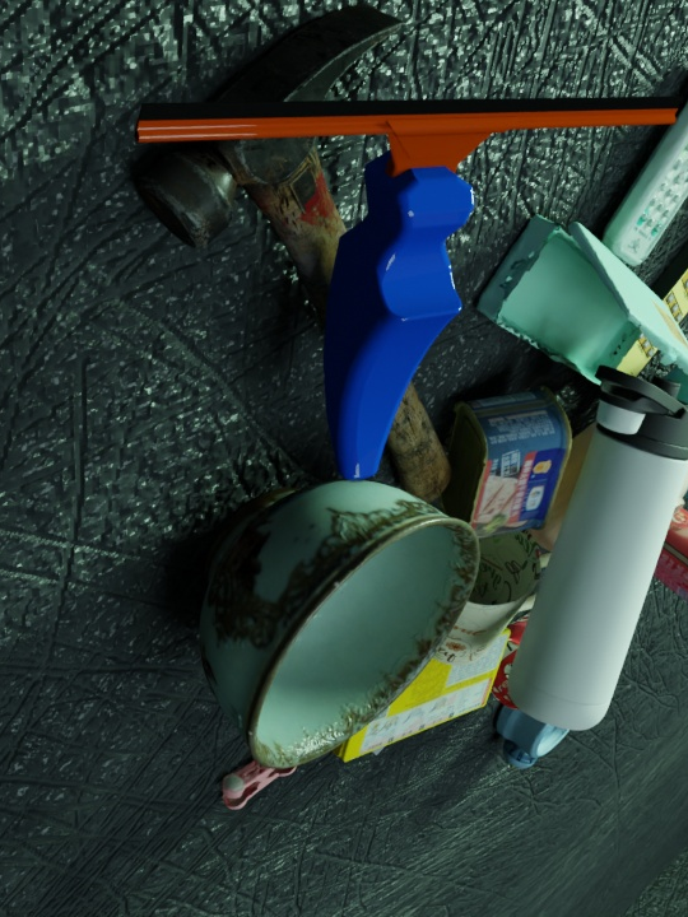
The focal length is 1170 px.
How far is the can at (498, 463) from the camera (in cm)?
72.9
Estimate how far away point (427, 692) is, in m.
0.858
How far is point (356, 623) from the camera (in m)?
0.568
